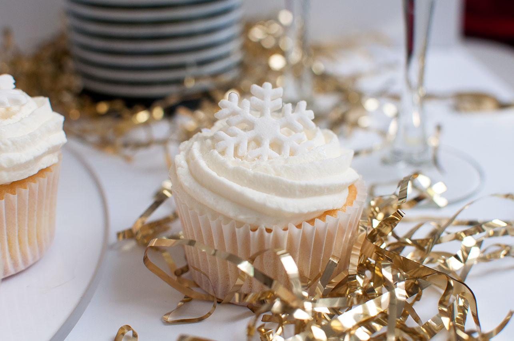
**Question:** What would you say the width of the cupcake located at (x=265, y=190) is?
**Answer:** 0.070 m

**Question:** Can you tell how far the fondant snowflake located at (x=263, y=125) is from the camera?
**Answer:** 0.271 m

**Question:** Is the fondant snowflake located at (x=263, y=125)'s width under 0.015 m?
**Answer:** no

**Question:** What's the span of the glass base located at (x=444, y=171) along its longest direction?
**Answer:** 0.065 m

